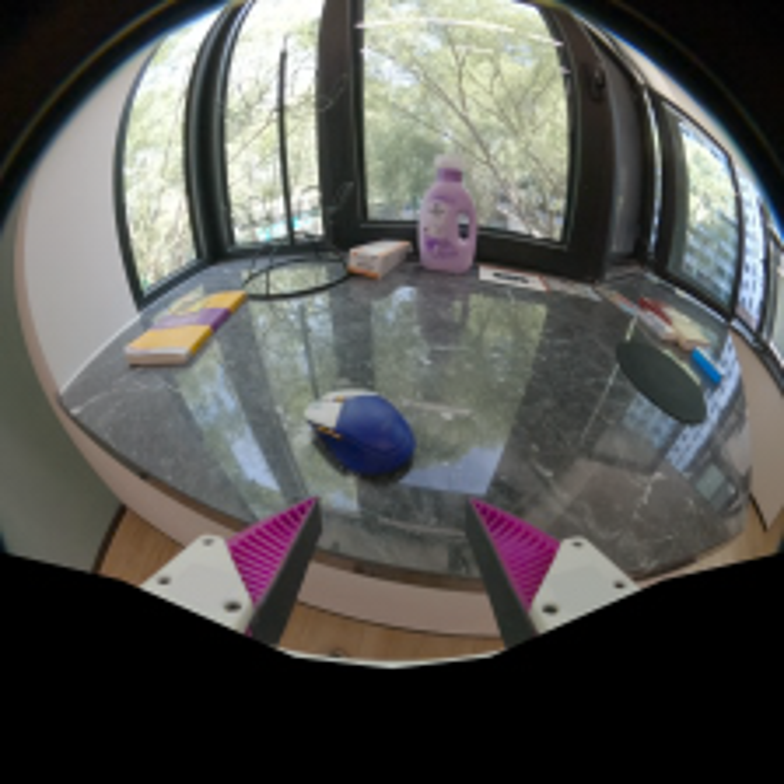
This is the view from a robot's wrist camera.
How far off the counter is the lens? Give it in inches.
8.4
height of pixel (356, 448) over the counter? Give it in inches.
0.9
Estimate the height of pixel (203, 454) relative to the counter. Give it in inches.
0.0
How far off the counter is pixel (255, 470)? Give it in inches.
0.0
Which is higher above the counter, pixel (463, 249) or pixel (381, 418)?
pixel (463, 249)
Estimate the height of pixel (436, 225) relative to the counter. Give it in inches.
4.3
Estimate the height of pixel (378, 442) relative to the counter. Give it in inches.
1.1
